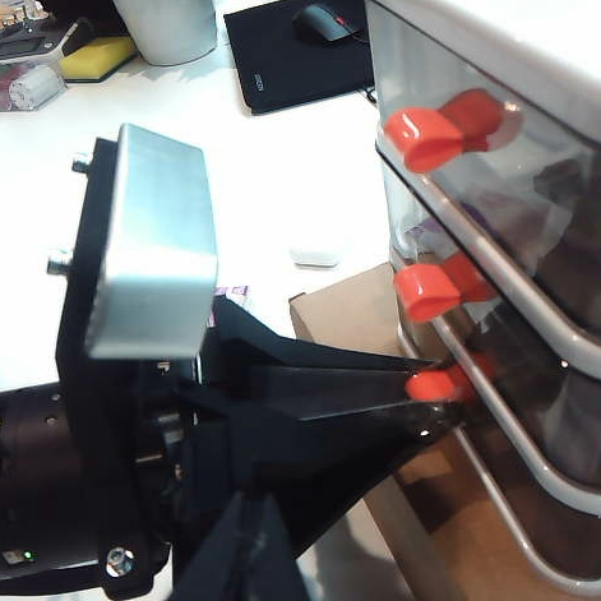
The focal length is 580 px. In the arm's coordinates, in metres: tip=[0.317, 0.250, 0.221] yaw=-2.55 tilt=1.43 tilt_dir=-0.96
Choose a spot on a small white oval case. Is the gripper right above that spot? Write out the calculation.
Small white oval case: at (315, 257)
Going straight down, the gripper lands: below the picture
Offset right in the picture ≈ -0.013 m
Offset up in the picture ≈ 0.317 m
Picture right, in the arm's axes = (cos(yaw), sin(yaw)) = (cos(-2.55), sin(-2.55)) = (-0.830, -0.558)
Picture up, in the arm's axes = (-sin(yaw), cos(yaw)) = (0.558, -0.830)
Move = offset right × picture right + offset up × picture up = -0.013 × (-0.830, -0.558) + 0.317 × (0.558, -0.830) = (0.188, -0.256) m
Goal = tip + move = (0.317, 0.250) + (0.188, -0.256) = (0.505, -0.006) m
Length of the move = √(0.188² + (-0.256)²) = 0.318 m
Lined up (within 0.02 m)? 0.318 ≥ 0.02, so no
